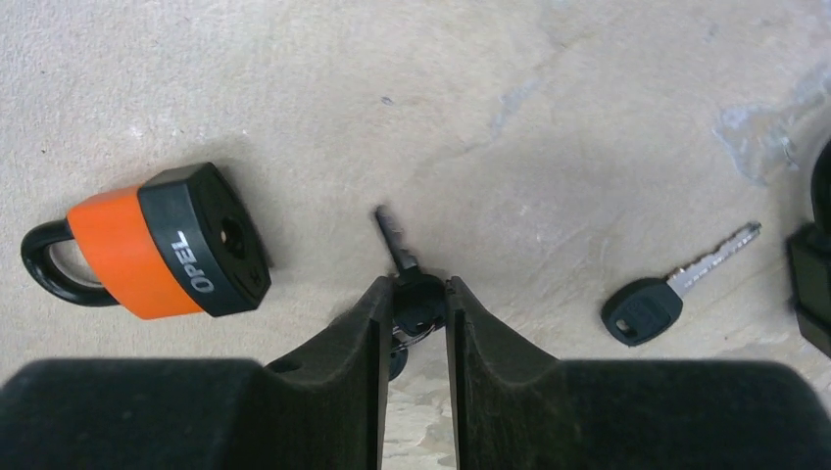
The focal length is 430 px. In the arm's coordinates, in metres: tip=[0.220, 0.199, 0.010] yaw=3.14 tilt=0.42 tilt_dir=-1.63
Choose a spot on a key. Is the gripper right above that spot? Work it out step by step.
Key: pixel (396, 243)
Going straight down, the gripper lands at: (418, 285)
Error right in the picture ≈ -0.008 m
Error up in the picture ≈ 0.014 m
Picture right, in the arm's axes = (cos(yaw), sin(yaw)) = (cos(3.14), sin(3.14)) = (-1.000, 0.002)
Picture up, in the arm's axes = (-sin(yaw), cos(yaw)) = (-0.002, -1.000)
Move = error right × picture right + error up × picture up = -0.008 × (-1.000, 0.002) + 0.014 × (-0.002, -1.000) = (0.008, -0.014) m
New position = tip + move = (0.220, 0.199) + (0.008, -0.014) = (0.228, 0.185) m
Length of the move = √(0.008² + (-0.014)²) = 0.016 m
Lined up (within 0.02 m)? 0.016 < 0.02, so yes
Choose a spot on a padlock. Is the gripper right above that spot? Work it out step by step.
Padlock: pixel (162, 252)
Going straight down, the gripper lands at: (418, 285)
Error right in the picture ≈ -0.071 m
Error up in the picture ≈ 0.026 m
Picture right, in the arm's axes = (cos(yaw), sin(yaw)) = (cos(3.14), sin(3.14)) = (-1.000, 0.002)
Picture up, in the arm's axes = (-sin(yaw), cos(yaw)) = (-0.002, -1.000)
Move = error right × picture right + error up × picture up = -0.071 × (-1.000, 0.002) + 0.026 × (-0.002, -1.000) = (0.071, -0.026) m
New position = tip + move = (0.220, 0.199) + (0.071, -0.026) = (0.291, 0.173) m
Length of the move = √(0.071² + (-0.026)²) = 0.076 m
Lined up (within 0.02 m)? 0.076 ≥ 0.02, so no
